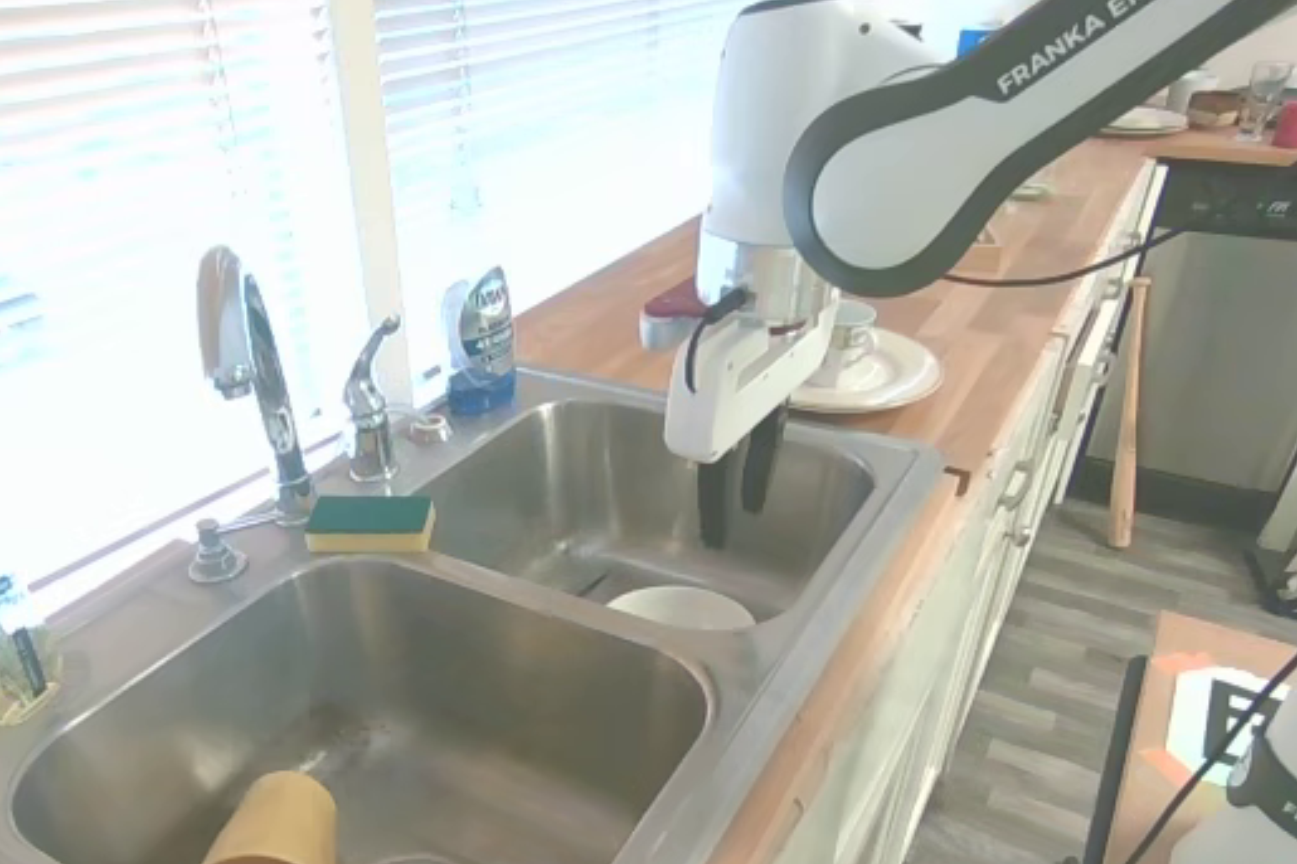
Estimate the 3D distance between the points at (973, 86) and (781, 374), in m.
0.257
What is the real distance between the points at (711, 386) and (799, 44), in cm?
19.1
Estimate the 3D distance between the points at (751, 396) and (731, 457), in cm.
4.5
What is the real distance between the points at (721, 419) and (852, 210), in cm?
16.5
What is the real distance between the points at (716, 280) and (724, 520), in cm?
17.0
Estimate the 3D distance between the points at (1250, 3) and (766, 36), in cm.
23.1
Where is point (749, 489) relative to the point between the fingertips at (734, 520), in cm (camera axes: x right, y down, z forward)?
1.5, -2.5, 1.8
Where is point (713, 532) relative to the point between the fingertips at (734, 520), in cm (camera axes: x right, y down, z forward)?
-2.1, 1.1, -3.3
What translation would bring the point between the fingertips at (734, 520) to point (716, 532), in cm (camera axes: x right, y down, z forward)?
-1.9, 1.1, -3.5
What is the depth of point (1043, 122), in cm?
45.1
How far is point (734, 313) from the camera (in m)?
0.629
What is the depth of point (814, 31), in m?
0.545
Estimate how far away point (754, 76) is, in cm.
56.4
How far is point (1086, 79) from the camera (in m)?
0.438
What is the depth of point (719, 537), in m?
0.731
